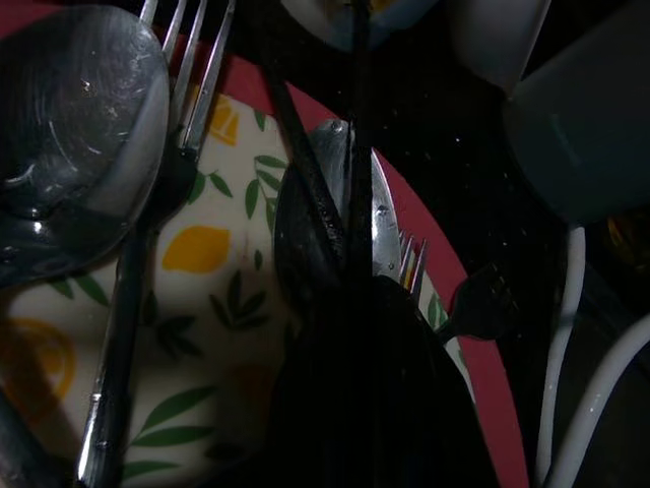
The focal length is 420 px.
Straight-line distance, the spoon at column 71, row 133 to the point at column 268, row 269: 5.6 centimeters.
The point at column 121, row 118 lies at a distance from the point at column 103, row 278 of about 3.7 centimeters.
The distance from the camera to the spoon at column 71, row 133 is 9.2 centimeters.
Seen from the camera, the point at column 268, row 269 lies at a depth of 11.3 centimeters.
